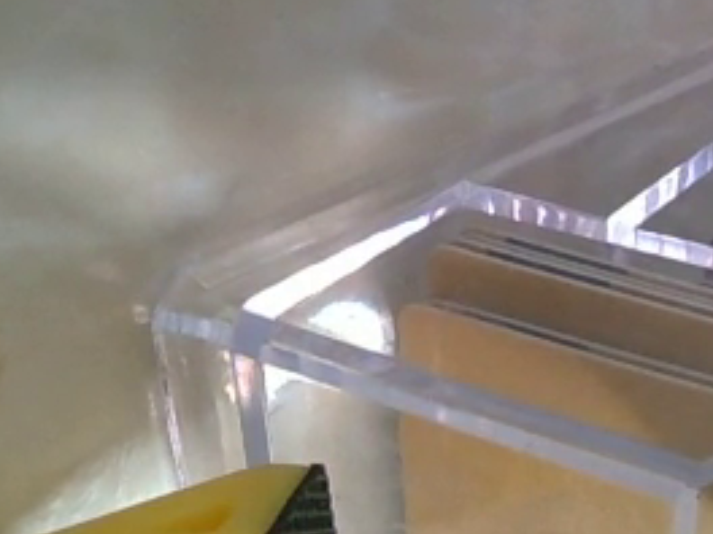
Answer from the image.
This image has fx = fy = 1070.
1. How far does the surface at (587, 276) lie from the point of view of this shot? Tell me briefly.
Depth: 9.9 centimetres.
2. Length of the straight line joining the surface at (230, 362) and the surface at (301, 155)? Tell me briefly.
2.1 centimetres or so.
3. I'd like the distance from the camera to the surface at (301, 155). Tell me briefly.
Estimated at 10.0 centimetres.
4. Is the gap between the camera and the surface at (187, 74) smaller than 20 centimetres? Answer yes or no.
yes
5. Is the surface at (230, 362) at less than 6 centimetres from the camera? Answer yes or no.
no
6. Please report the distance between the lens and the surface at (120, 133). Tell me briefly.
Looks like 8.9 centimetres.
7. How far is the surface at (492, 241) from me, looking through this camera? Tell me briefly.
Its depth is about 10.6 centimetres.
